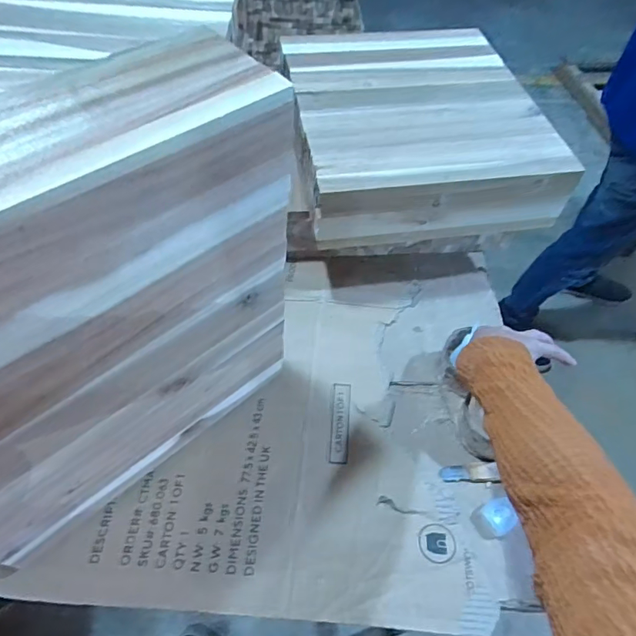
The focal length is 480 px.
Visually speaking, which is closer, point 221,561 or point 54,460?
point 54,460

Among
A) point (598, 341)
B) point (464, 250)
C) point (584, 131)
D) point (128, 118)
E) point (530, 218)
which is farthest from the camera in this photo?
point (584, 131)

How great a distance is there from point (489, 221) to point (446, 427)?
0.289 metres

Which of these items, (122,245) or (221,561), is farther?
(221,561)

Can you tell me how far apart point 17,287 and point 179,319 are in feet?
0.467

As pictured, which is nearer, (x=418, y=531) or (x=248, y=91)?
(x=248, y=91)

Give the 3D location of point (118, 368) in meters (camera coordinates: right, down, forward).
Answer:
(-0.158, 0.040, 0.383)

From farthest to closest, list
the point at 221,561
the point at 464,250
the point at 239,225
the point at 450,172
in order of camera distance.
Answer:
1. the point at 464,250
2. the point at 450,172
3. the point at 221,561
4. the point at 239,225

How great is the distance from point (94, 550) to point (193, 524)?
0.106 meters

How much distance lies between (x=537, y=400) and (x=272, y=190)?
28.6 centimetres

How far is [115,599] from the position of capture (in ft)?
1.626

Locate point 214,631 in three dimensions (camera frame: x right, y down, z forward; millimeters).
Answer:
(-248, 751, 1152)

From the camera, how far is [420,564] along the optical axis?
20.19 inches

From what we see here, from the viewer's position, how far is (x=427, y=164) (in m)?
0.617

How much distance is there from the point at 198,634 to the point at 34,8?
1274mm

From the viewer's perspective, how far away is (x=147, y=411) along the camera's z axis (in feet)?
1.534

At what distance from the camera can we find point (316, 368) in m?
0.655

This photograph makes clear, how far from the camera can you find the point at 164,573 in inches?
19.96

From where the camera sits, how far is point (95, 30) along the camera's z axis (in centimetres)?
61.5

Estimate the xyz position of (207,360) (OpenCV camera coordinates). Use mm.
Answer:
(-110, 43, 480)

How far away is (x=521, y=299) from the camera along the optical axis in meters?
1.515

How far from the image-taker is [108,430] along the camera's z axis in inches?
17.21

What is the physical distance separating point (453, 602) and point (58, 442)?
410 mm
